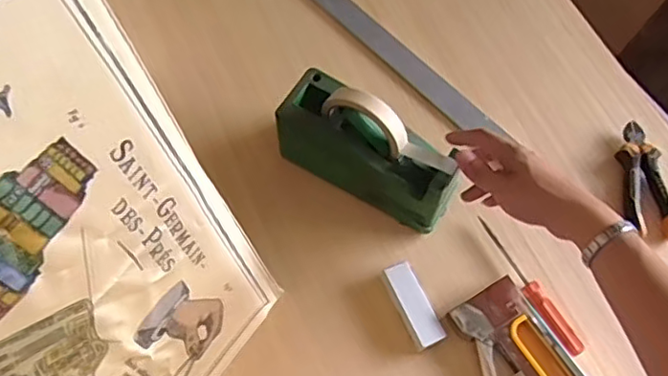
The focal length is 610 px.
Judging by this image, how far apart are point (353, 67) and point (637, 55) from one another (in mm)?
1017

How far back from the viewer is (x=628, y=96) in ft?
2.569

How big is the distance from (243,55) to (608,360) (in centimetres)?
56.4

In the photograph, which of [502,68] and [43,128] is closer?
[43,128]

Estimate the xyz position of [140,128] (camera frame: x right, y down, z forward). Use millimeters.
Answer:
(-125, -38, 398)

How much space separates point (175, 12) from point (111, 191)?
0.490m

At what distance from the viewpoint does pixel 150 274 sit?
0.467 meters

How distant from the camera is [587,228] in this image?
50.2 cm

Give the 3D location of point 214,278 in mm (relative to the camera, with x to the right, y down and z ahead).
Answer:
(-105, 81, 541)

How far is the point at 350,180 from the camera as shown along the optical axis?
667 mm

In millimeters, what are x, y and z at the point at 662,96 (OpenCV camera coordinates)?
(821, -229, 1487)

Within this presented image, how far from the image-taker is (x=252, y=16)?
0.818 metres

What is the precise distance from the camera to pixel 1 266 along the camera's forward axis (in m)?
0.358

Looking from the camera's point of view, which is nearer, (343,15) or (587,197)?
(587,197)

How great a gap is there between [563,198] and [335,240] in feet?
0.866

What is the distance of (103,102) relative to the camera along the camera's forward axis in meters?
0.366

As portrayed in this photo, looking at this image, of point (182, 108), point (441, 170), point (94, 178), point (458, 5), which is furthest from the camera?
point (458, 5)

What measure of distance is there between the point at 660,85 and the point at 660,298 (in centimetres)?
122.6

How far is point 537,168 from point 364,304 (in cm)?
23.4

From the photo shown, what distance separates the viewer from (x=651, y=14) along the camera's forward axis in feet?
4.554

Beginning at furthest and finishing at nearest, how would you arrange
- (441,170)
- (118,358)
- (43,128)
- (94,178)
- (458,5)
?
(458,5) → (441,170) → (118,358) → (94,178) → (43,128)

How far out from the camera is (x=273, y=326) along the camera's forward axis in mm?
637

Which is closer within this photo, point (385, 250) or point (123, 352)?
point (123, 352)
